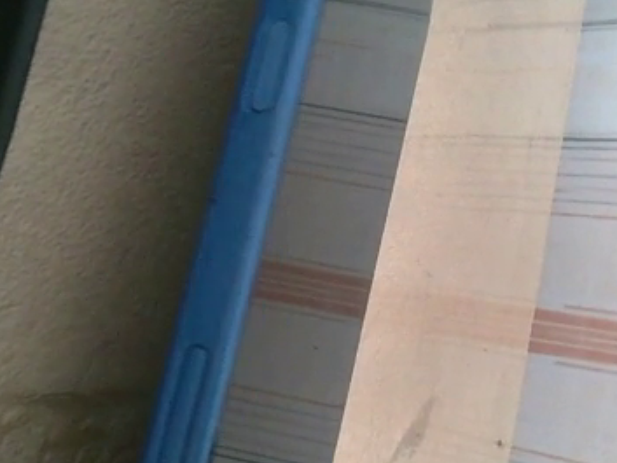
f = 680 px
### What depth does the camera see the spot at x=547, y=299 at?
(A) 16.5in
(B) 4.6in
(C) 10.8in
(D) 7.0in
(A) 16.5in

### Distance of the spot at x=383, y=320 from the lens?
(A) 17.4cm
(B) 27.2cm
(A) 17.4cm

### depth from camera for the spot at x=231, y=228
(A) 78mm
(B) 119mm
(A) 78mm

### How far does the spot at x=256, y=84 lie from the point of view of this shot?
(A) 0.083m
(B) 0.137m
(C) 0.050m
(A) 0.083m

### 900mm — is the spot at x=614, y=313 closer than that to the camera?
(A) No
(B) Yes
(B) Yes

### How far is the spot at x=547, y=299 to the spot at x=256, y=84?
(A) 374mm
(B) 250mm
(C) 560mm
(A) 374mm

